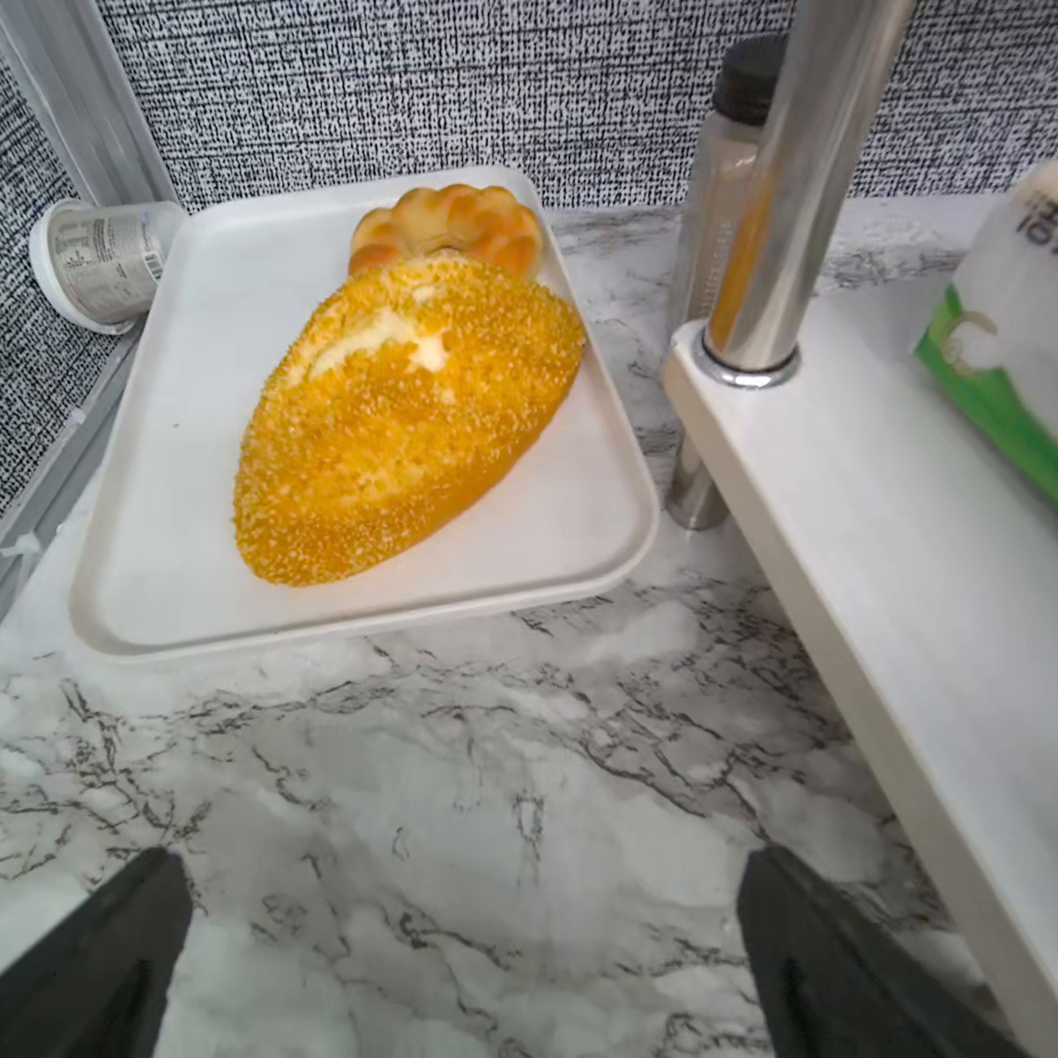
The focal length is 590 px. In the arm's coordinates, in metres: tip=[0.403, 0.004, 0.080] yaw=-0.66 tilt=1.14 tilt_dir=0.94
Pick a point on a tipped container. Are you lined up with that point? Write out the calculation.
Tipped container: at (100, 261)
Where the gripper would land if lowered vertically: (472, 935)
Error right in the picture ≈ -0.205 m
Error up in the picture ≈ 0.310 m
Picture right, in the arm's axes = (cos(yaw), sin(yaw)) = (cos(-0.66), sin(-0.66)) = (0.790, -0.613)
Picture up, in the arm's axes = (-sin(yaw), cos(yaw)) = (0.613, 0.790)
Move = error right × picture right + error up × picture up = -0.205 × (0.790, -0.613) + 0.310 × (0.613, 0.790) = (0.028, 0.371) m
Goal = tip + move = (0.403, 0.004) + (0.028, 0.371) = (0.431, 0.375) m
Length of the move = √(0.028² + 0.371²) = 0.372 m
Lined up (within 0.02 m)? 0.372 ≥ 0.02, so no
